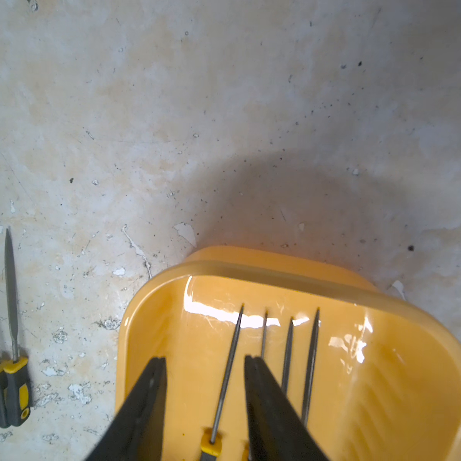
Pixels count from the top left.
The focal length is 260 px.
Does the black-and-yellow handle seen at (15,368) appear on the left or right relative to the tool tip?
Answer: left
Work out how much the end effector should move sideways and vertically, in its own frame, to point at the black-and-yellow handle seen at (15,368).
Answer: left by 16.6 centimeters and down by 12.5 centimeters
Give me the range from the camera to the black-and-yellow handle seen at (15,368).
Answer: around 23.3 centimeters
